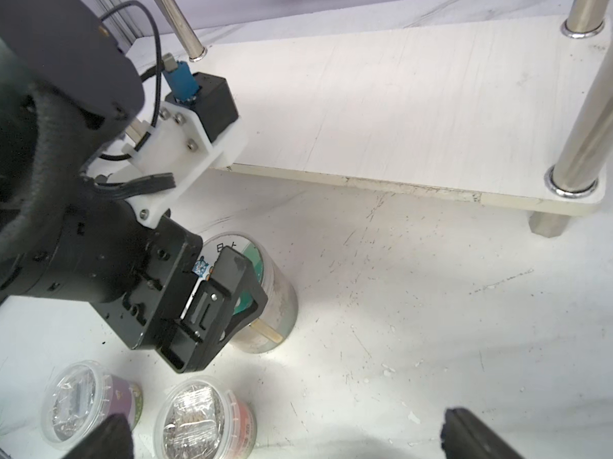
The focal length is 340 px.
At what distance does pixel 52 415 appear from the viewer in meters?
0.30

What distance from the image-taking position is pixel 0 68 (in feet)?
0.27

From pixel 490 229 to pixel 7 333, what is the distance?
24.15 inches

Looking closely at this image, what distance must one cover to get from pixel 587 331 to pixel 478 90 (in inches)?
8.13

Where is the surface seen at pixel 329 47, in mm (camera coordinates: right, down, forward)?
(26, -209, 430)

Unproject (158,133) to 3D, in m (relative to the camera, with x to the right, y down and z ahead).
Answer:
(-0.090, -0.054, 0.203)

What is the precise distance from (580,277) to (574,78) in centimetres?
15.4

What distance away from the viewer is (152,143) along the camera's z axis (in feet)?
0.66

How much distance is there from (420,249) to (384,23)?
35.3 centimetres

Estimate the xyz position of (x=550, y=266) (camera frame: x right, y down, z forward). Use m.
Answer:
(0.202, 0.029, 0.303)

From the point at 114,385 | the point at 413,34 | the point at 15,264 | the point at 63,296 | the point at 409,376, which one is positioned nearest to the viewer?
the point at 15,264

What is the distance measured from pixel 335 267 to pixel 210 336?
191mm

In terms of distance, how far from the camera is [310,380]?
312mm

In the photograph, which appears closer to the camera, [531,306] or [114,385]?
[531,306]

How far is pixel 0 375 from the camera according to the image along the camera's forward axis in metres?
0.42

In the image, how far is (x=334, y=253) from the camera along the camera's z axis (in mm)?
367

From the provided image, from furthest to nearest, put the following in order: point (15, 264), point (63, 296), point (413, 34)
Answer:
point (413, 34) > point (63, 296) > point (15, 264)

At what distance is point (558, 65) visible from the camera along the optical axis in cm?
31.7

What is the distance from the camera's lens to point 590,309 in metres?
0.28

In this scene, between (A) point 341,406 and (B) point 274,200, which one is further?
(B) point 274,200

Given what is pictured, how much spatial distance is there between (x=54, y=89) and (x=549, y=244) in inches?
14.05

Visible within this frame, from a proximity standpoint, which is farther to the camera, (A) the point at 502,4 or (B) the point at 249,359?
(A) the point at 502,4

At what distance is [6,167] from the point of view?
0.10 meters
